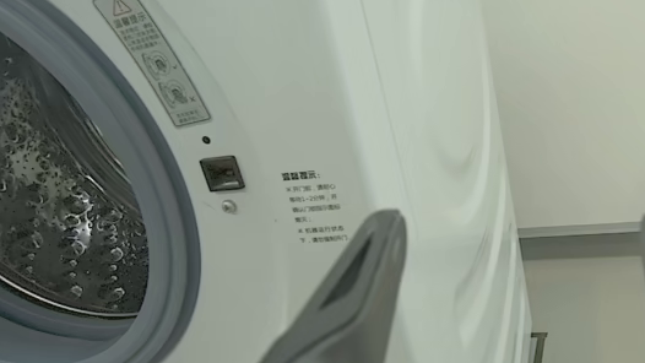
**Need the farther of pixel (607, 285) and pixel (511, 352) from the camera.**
pixel (607, 285)

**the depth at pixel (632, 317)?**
0.752 m

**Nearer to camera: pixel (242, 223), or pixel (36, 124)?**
pixel (242, 223)

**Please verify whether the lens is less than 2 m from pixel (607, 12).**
yes

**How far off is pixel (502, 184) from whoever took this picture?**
0.655 m

